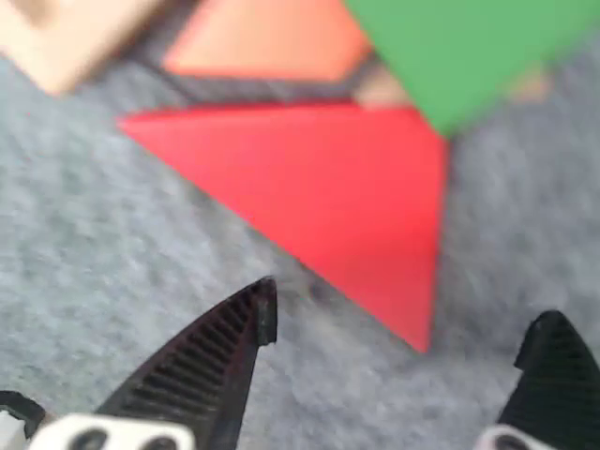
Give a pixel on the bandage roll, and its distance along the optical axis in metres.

No bandage roll in view.

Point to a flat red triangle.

(x=347, y=179)

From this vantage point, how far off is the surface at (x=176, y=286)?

0.129 m.

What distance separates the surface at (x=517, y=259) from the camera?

0.111 m.

